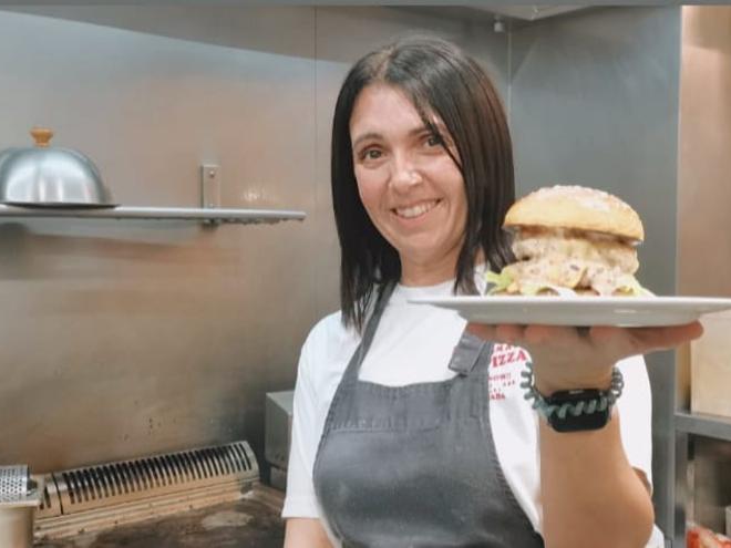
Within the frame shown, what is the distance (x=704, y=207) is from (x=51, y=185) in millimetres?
1602

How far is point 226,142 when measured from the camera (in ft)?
7.68

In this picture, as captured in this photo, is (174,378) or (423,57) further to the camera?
(174,378)

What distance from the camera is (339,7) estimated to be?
8.26ft

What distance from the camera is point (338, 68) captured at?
2.55 meters

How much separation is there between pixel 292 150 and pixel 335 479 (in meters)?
1.40

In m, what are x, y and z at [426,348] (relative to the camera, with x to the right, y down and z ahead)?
(0.09, 0.11, 1.27)

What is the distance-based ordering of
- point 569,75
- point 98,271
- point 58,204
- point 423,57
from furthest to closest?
point 569,75
point 98,271
point 58,204
point 423,57

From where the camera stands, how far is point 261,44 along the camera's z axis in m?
2.40

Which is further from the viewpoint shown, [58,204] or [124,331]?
[124,331]

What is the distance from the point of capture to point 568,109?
2.61 m

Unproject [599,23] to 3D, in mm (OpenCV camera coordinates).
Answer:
(662, -707, 2451)

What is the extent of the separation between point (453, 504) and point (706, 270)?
143 cm

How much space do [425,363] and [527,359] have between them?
0.56 ft

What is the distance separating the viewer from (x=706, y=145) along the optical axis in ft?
7.45

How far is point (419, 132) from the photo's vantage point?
1.17m

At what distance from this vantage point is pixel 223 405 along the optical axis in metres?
2.38

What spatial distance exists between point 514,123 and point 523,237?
1.80 meters

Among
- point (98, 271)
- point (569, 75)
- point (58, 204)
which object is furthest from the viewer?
point (569, 75)

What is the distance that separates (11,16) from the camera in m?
2.04

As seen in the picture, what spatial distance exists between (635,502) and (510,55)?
7.20ft

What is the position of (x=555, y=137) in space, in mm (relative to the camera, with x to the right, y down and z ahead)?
(579, -416, 2653)

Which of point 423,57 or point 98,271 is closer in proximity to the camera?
point 423,57
